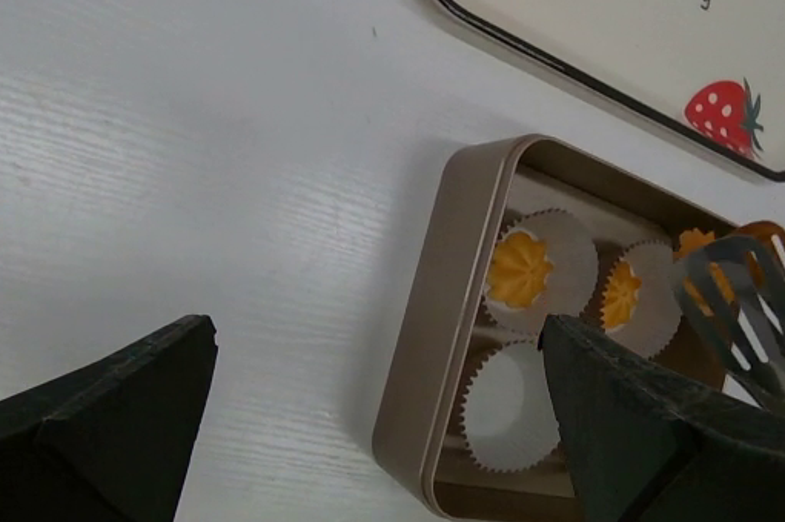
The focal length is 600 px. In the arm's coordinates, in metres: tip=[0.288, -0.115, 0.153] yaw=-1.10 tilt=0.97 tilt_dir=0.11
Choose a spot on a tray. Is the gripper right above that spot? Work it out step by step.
Tray: pixel (712, 40)
Spot straight below the gripper: (249, 295)
Offset right in the image ≈ 0.310 m
Offset up in the image ≈ 0.161 m
Image right, in the arm's axes = (cos(yaw), sin(yaw)) = (cos(-1.10), sin(-1.10)) = (0.454, -0.891)
Image up, in the arm's axes = (-sin(yaw), cos(yaw)) = (0.891, 0.454)
Move = offset right · image right + offset up · image up = 0.310 · (0.454, -0.891) + 0.161 · (0.891, 0.454) = (0.284, -0.203) m
Goal = tip + move = (0.288, -0.115) + (0.284, -0.203) = (0.572, -0.318) m
Distance to move = √(0.284² + (-0.203)²) = 0.349 m
Lined up (within 0.02 m)? 0.349 ≥ 0.02, so no
